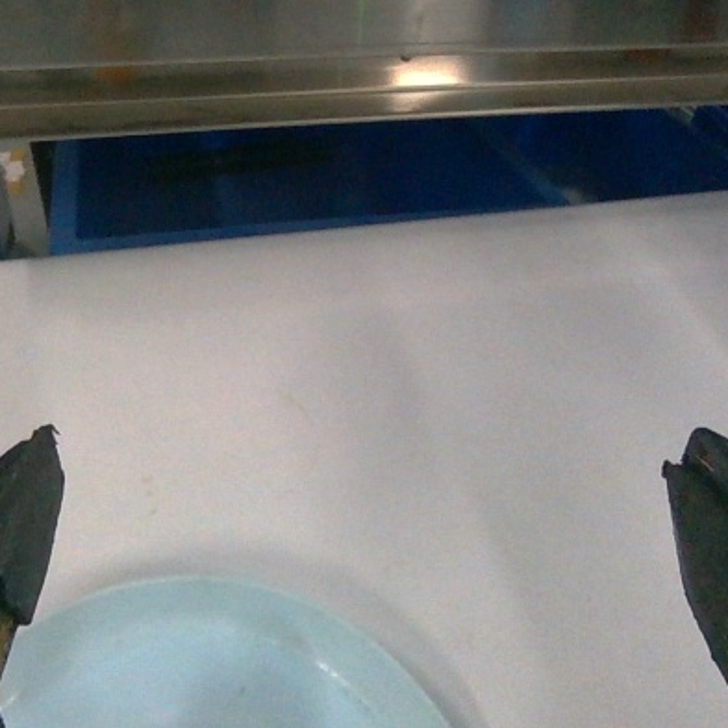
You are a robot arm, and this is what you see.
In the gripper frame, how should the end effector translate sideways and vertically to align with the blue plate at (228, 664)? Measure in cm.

Shift 3.1 cm left and 16.1 cm down.

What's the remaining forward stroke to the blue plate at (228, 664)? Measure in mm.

77 mm forward.

